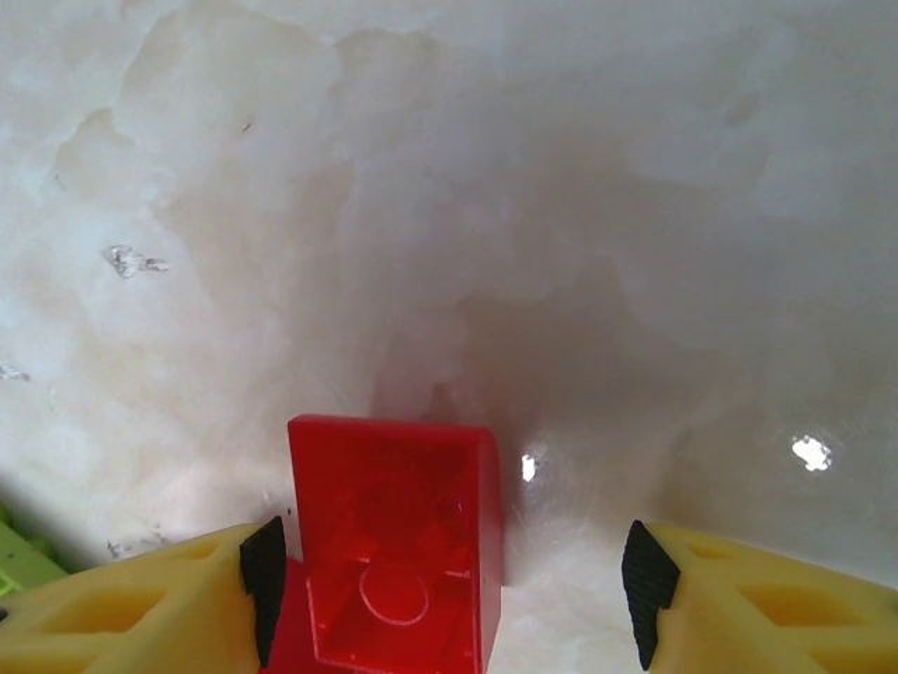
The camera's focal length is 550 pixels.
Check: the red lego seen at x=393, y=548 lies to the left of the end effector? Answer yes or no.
yes
